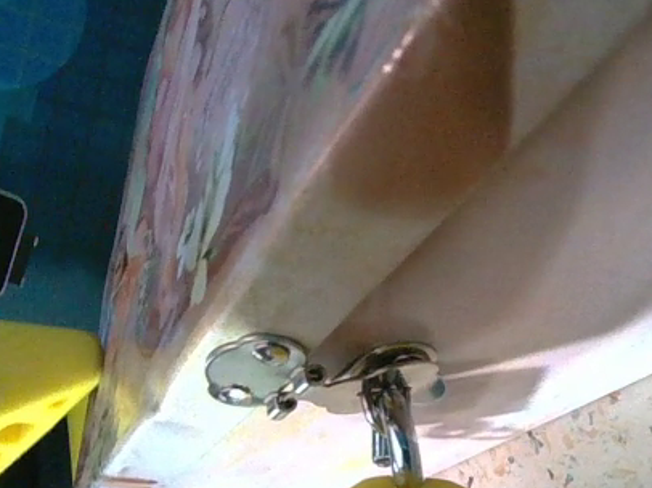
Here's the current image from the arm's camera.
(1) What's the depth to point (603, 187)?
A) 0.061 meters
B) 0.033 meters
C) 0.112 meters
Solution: A) 0.061 meters
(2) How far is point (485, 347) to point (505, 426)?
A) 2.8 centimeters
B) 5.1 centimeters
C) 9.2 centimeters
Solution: B) 5.1 centimeters
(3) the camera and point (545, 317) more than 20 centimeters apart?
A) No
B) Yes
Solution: A) No
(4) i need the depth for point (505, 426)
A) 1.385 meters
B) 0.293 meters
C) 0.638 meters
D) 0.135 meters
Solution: D) 0.135 meters
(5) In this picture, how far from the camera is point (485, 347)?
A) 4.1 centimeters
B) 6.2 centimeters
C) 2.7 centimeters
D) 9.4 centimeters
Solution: D) 9.4 centimeters
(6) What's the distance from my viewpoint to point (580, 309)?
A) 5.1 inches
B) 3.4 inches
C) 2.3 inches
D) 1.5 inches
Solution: B) 3.4 inches
